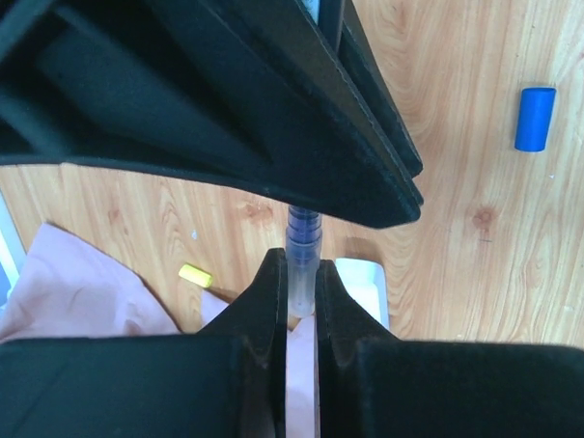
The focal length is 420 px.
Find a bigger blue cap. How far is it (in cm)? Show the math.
Location: (537, 95)
Edge pixels: (530, 152), (539, 87)
Apparent size = √((539 − 530)² + (152 − 87)²) = 66 px
Actual size ≈ 3.2 cm
Distance from the camera = focal length × actual size / apparent size = 420 × 3.2 / 66 = 20.4 cm
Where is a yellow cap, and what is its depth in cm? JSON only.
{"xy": [190, 273], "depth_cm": 39.5}
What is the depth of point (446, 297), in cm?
28.9
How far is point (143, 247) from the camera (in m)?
0.426
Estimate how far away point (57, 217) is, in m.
0.478
